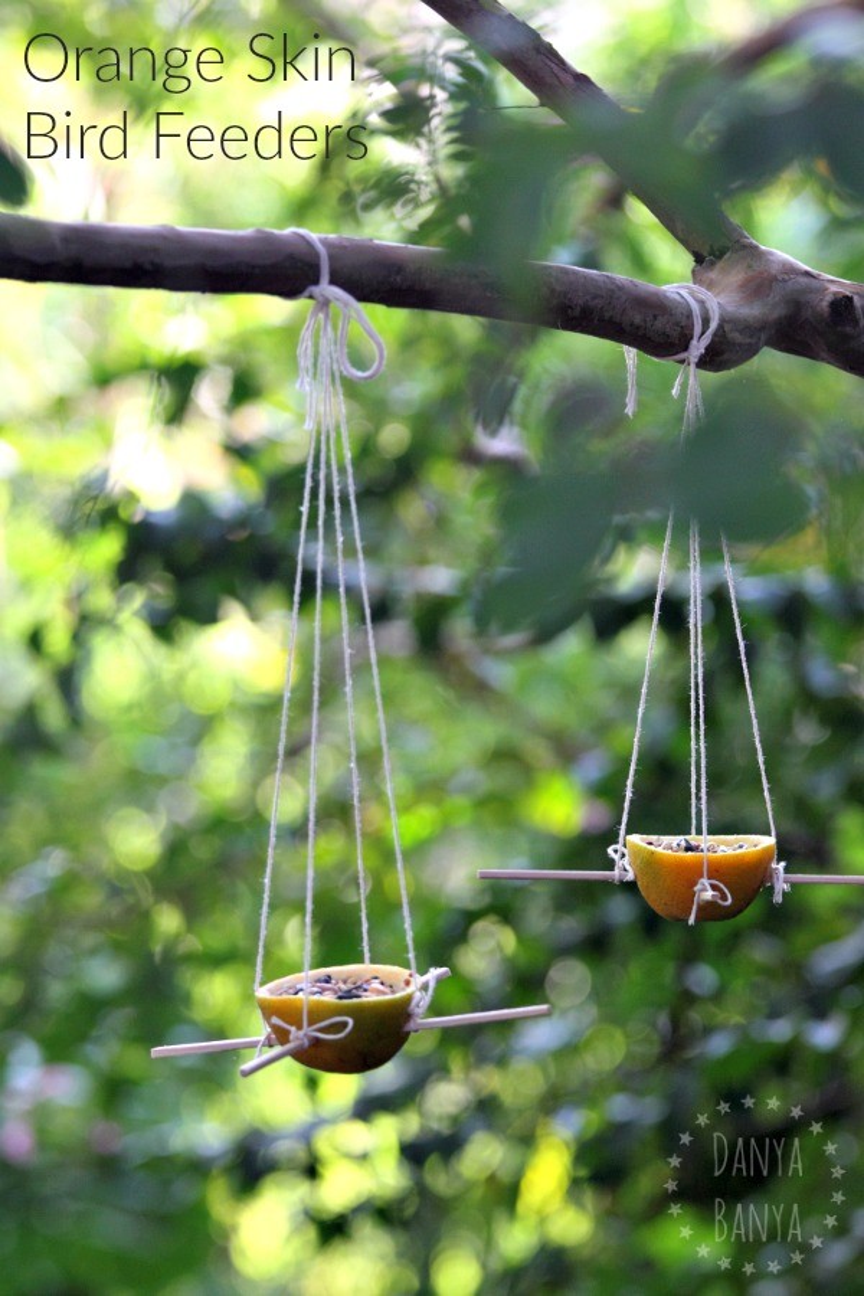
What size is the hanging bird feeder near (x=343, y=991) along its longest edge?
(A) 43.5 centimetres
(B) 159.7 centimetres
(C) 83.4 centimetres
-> (A) 43.5 centimetres
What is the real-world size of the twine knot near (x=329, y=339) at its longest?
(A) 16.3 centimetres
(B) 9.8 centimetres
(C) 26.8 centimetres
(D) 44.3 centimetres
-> (B) 9.8 centimetres
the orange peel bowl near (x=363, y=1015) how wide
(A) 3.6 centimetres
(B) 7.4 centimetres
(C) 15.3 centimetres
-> (B) 7.4 centimetres
